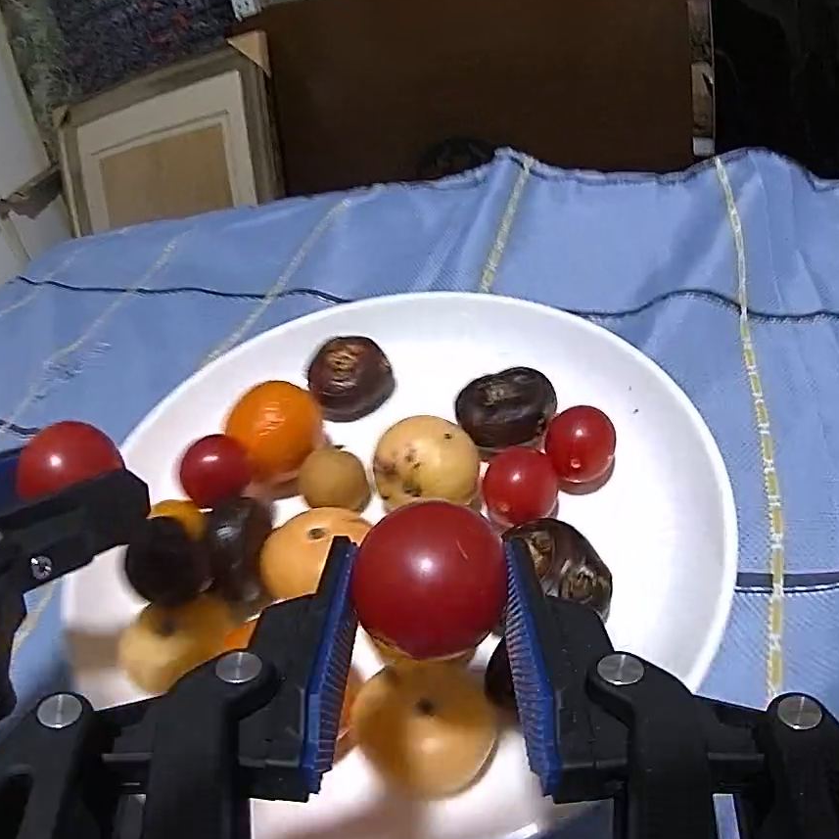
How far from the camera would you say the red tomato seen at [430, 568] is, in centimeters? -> 10.5 cm.
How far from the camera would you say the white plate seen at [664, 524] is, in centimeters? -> 20.4 cm.
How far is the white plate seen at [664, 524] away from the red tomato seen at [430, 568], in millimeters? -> 131 mm.
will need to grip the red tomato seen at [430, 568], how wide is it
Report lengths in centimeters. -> 2.9 cm.
